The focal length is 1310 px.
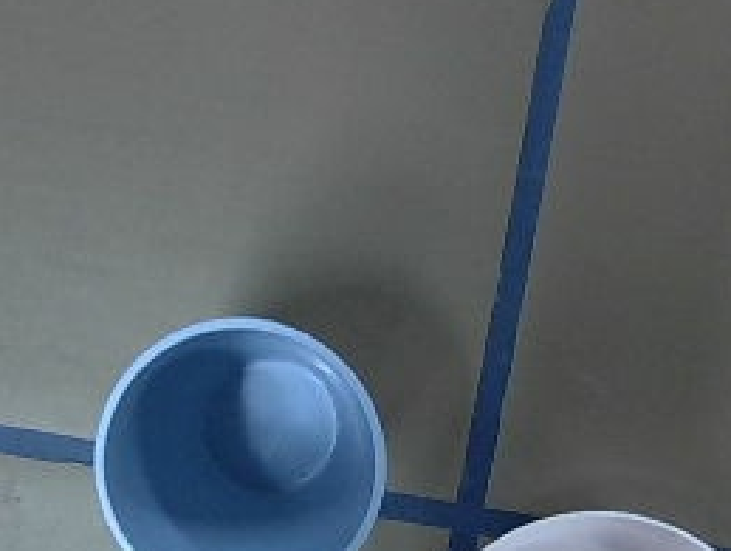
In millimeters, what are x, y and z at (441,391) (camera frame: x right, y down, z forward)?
(26, 40, 450)

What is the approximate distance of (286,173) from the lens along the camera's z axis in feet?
1.475

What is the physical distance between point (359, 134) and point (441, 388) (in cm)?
9.1

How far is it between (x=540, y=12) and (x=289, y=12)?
0.084 m

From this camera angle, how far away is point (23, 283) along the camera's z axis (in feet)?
1.474

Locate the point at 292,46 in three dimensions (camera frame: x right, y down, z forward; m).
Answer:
(-0.025, -0.076, 0.450)

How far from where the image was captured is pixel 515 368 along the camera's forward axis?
0.449m

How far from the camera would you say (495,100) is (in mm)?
450

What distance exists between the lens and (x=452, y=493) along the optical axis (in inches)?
17.71

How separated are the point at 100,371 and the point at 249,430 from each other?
5.6 cm

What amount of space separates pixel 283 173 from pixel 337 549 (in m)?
0.140

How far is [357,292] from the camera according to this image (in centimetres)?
45.0

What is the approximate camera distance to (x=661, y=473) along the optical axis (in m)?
0.449

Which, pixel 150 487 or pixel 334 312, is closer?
pixel 150 487

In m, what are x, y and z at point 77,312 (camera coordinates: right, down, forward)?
(-0.099, 0.013, 0.449)

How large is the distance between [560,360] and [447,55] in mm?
110

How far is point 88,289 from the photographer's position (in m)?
0.449

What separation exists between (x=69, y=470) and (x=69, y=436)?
0.47 inches

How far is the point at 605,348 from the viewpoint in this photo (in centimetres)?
44.9

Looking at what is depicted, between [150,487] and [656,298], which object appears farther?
[656,298]
